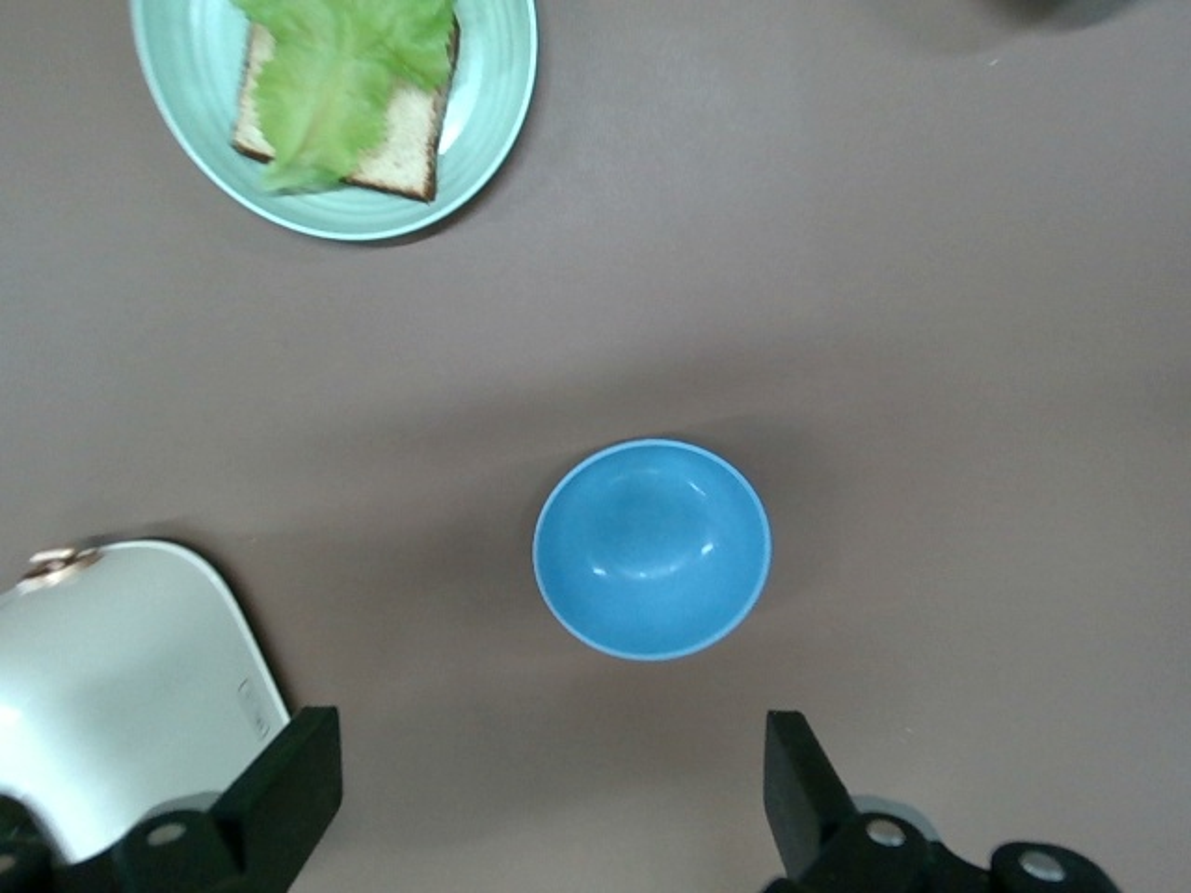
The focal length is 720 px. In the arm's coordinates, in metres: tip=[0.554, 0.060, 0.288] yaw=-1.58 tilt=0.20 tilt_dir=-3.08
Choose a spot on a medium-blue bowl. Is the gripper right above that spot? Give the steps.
Medium-blue bowl: pixel (652, 538)
Spot straight below the gripper: (576, 423)
Error right in the picture: about 0.045 m
Error up in the picture: about -0.071 m
Picture right, in the arm's axes = (cos(yaw), sin(yaw)) = (cos(-1.58), sin(-1.58)) = (-0.009, -1.000)
Picture up, in the arm's axes = (-sin(yaw), cos(yaw)) = (1.000, -0.009)
Move = error right * picture right + error up * picture up = 0.045 * (-0.009, -1.000) + (-0.071) * (1.000, -0.009) = (-0.071, -0.044) m
Goal = tip + move = (0.554, 0.060) + (-0.071, -0.044) = (0.483, 0.016) m
Distance to move = sqrt((-0.071)^2 + (-0.044)^2) = 0.084 m
Lined up (within 0.02 m)? 0.084 >= 0.02, so no
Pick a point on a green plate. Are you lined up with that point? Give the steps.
Green plate: pixel (192, 41)
Spot straight below the gripper: (576, 423)
Error right in the picture: about -0.191 m
Error up in the picture: about 0.212 m
Picture right, in the arm's axes = (cos(yaw), sin(yaw)) = (cos(-1.58), sin(-1.58)) = (-0.009, -1.000)
Picture up, in the arm's axes = (-sin(yaw), cos(yaw)) = (1.000, -0.009)
Move = error right * picture right + error up * picture up = -0.191 * (-0.009, -1.000) + 0.212 * (1.000, -0.009) = (0.214, 0.189) m
Goal = tip + move = (0.554, 0.060) + (0.214, 0.189) = (0.768, 0.249) m
Distance to move = sqrt(0.214^2 + 0.189^2) = 0.286 m
Lined up (within 0.02 m)? 0.286 >= 0.02, so no
